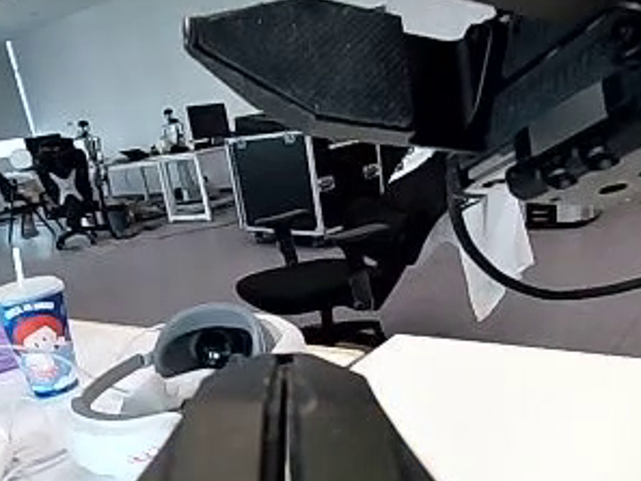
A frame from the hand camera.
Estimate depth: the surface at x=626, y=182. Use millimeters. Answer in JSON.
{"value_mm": 199}
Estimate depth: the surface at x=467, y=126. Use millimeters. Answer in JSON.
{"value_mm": 207}
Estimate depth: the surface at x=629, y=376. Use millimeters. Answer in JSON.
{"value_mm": 661}
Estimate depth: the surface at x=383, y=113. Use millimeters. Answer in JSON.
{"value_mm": 192}
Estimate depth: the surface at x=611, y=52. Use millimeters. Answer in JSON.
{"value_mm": 177}
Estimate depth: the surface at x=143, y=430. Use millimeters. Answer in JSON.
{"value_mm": 569}
